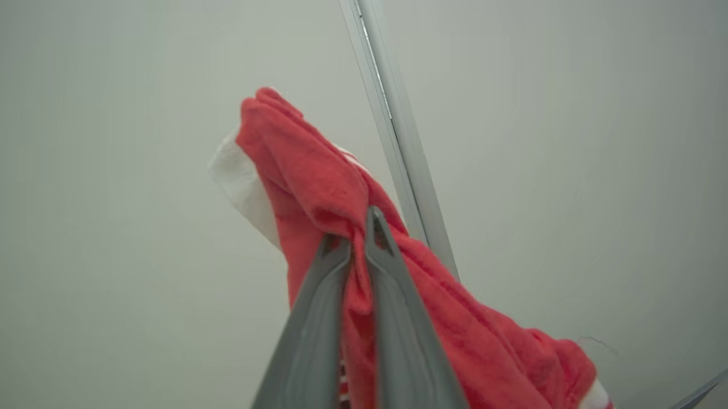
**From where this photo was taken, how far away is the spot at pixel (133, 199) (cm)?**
Roughly 40.9 cm.

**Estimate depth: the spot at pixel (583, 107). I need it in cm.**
Depth: 56.4 cm.

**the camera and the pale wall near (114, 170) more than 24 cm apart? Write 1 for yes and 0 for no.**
1

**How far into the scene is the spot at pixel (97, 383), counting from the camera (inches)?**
15.2 in, roughly.

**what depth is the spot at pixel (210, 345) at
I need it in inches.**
It's roughly 16.5 in from the lens.

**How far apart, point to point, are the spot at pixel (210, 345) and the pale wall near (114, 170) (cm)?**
Just about 30.2 cm.

